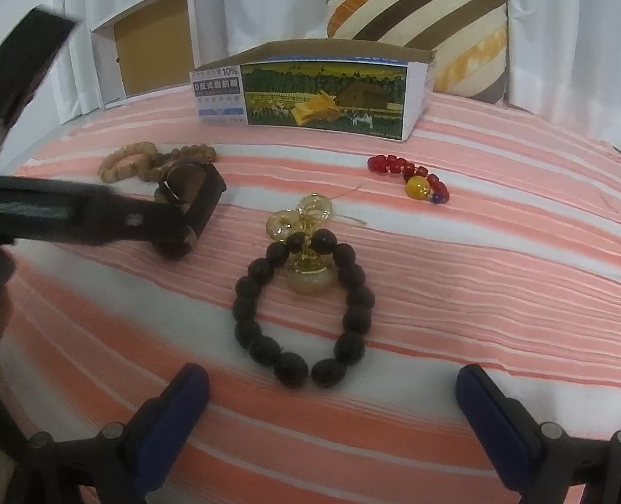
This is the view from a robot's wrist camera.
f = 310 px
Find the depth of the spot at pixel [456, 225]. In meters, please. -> approx. 0.181 meters
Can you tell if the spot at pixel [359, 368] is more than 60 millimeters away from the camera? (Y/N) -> Y
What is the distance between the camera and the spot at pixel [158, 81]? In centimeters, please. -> approx. 75.9 centimeters
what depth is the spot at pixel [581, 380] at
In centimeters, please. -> approx. 9.0 centimeters
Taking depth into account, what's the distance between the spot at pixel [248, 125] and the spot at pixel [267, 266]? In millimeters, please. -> approx. 262 millimeters
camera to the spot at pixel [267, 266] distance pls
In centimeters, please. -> approx. 14.9 centimeters
